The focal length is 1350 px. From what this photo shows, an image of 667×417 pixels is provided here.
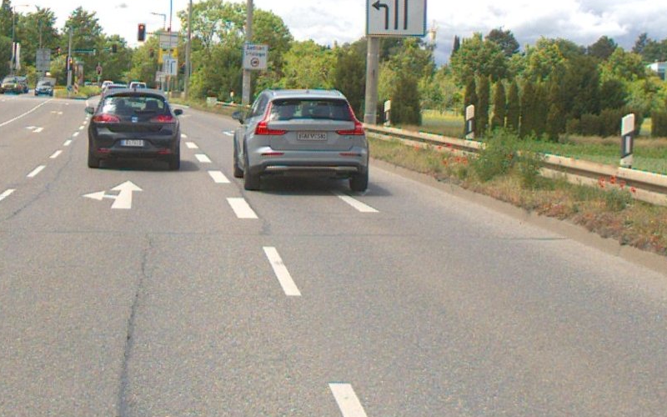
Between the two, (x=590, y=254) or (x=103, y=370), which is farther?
(x=590, y=254)

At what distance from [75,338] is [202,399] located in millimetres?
1618

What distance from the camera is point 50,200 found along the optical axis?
17.9 metres

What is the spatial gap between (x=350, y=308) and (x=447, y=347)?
1.42 meters

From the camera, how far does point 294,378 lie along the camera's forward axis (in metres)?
7.38

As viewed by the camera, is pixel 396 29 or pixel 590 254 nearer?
pixel 590 254

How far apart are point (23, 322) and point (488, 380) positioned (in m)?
3.06

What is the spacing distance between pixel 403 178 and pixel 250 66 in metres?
44.8

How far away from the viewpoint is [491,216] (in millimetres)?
16995

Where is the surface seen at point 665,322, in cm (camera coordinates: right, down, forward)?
(220, 71, 946)

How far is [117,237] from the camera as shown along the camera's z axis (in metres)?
13.7

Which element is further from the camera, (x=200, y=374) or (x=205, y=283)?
(x=205, y=283)

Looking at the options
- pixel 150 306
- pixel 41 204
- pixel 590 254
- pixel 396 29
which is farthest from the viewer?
pixel 396 29

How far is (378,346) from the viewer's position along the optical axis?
8.31 metres

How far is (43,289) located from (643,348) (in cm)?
434

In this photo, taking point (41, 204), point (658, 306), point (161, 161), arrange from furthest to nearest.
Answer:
point (161, 161), point (41, 204), point (658, 306)

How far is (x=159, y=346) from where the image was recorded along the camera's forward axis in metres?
8.10

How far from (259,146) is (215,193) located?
3.43 ft

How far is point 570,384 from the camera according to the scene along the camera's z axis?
7400mm

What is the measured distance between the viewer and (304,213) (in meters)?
16.8

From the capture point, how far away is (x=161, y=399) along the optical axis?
6786 mm

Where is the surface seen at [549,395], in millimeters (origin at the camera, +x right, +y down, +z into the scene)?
(1072, 889, 7083)

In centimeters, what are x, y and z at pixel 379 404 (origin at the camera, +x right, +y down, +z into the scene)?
(21, 90, 675)
